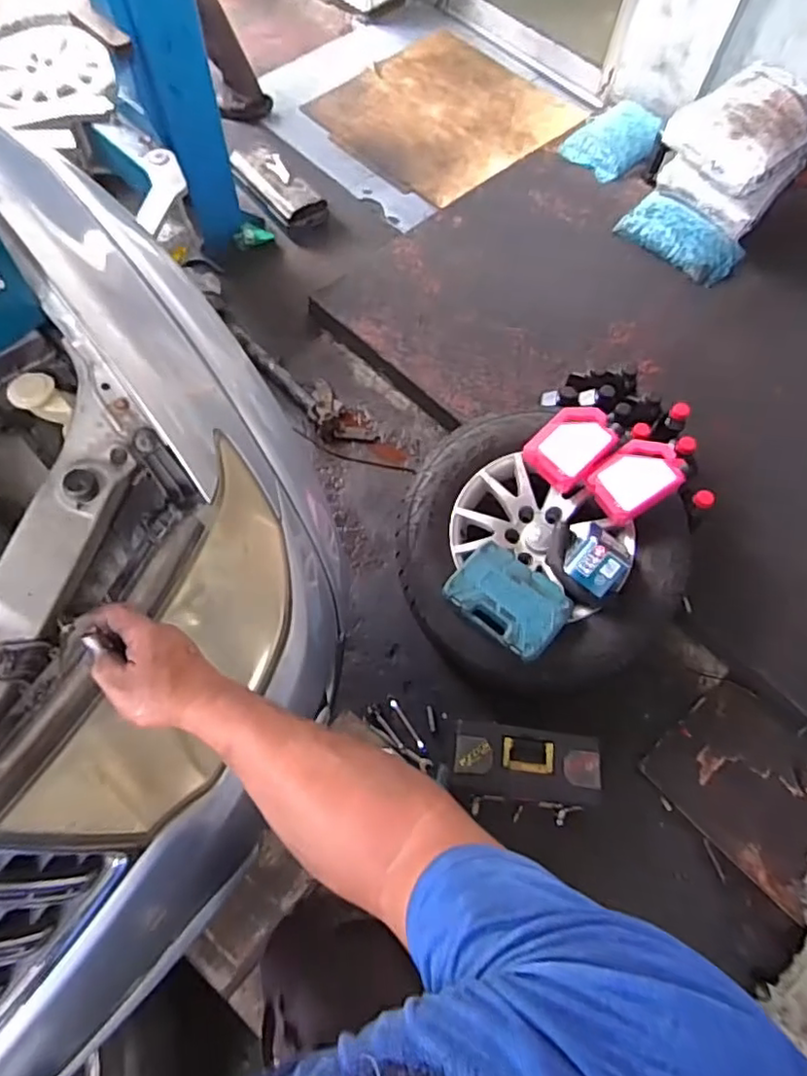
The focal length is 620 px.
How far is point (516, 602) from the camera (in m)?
1.496
